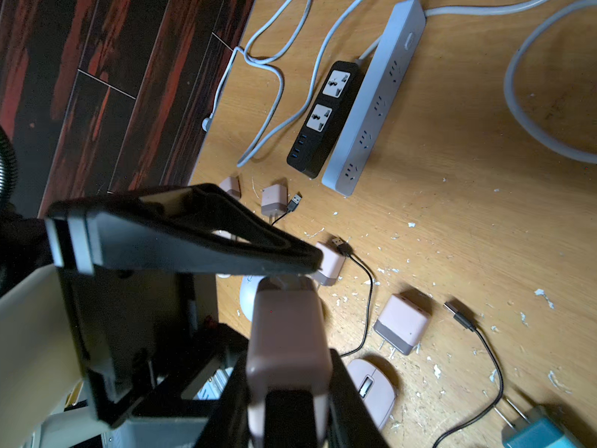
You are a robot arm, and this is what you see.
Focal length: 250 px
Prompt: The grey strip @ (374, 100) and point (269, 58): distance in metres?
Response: 0.307 metres.

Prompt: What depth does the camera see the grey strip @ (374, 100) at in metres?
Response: 0.317 metres.

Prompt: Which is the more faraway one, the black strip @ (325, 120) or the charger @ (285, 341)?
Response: The black strip.

